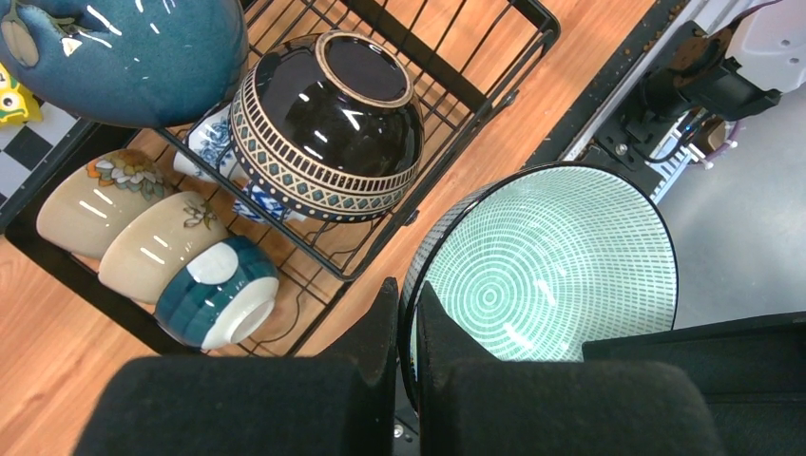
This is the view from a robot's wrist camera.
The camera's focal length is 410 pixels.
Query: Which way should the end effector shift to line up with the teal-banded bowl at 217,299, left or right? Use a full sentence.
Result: To reach the teal-banded bowl at 217,299, the hand has to go left.
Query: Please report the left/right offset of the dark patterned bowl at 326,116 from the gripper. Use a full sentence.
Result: With respect to the gripper tips, the lateral displacement of the dark patterned bowl at 326,116 is 4.0 centimetres to the left.
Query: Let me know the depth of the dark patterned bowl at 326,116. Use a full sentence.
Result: The depth at the dark patterned bowl at 326,116 is 19.0 centimetres.
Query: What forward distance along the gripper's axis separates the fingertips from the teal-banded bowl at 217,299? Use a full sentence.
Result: The gripper's remaining advance to be level with the teal-banded bowl at 217,299 is 9.6 centimetres.
